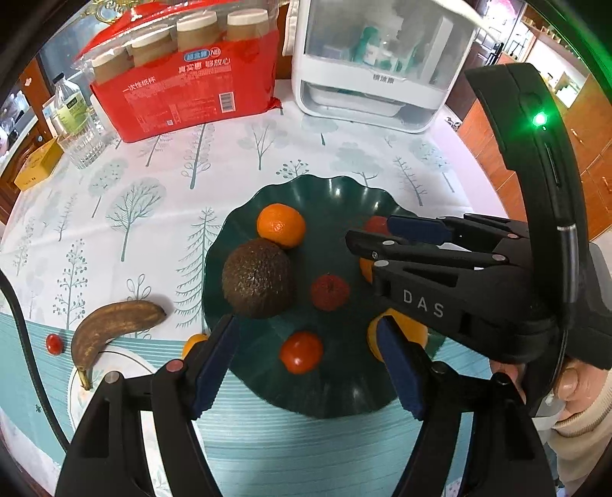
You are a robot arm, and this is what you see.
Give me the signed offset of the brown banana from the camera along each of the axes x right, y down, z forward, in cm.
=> (-18.2, 6.3, 16.0)
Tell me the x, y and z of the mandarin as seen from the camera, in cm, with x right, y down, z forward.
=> (-2.0, -2.8, 20.0)
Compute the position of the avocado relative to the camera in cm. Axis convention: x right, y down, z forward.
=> (-3.3, 1.5, 16.5)
